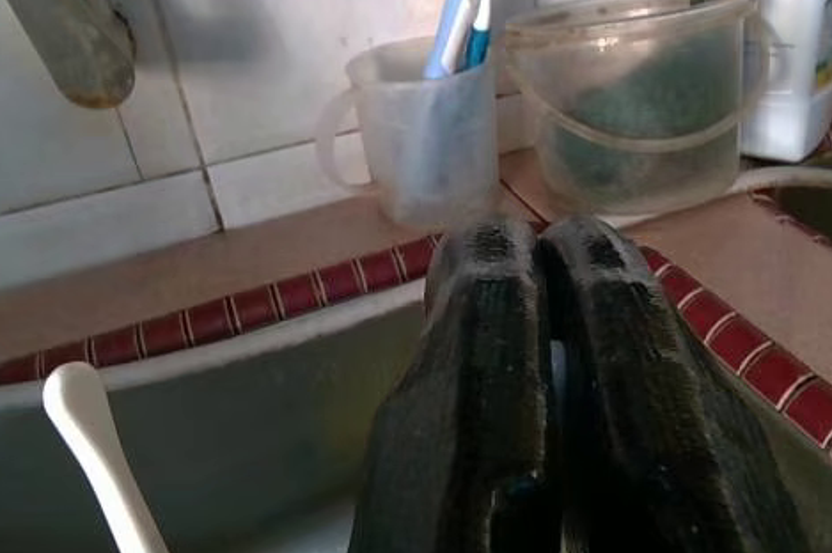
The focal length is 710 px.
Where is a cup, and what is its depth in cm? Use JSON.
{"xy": [428, 132], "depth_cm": 32.0}
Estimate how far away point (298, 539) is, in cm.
34.5
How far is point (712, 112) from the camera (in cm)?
31.9
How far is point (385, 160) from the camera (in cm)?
33.2
